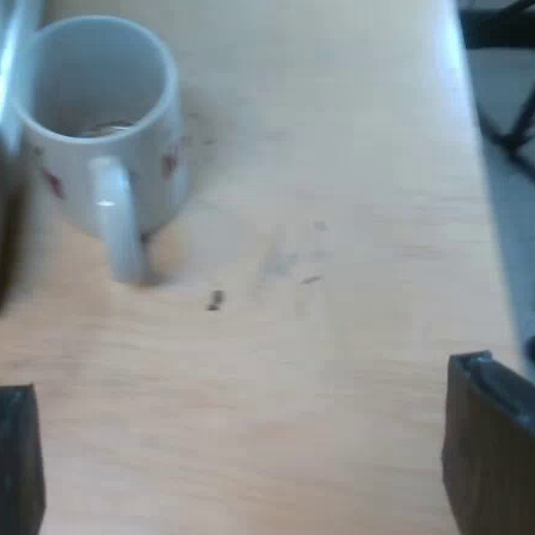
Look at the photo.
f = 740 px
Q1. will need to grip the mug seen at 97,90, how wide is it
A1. 7.5 centimetres

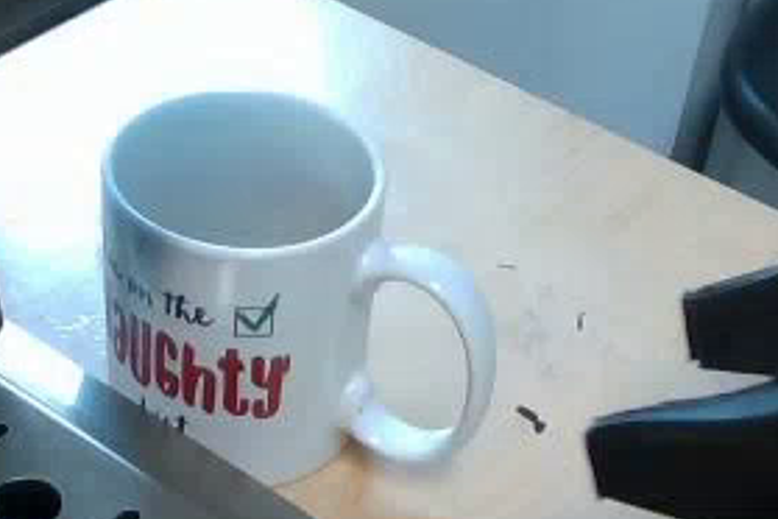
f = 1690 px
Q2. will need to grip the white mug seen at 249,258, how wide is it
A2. 10.3 centimetres

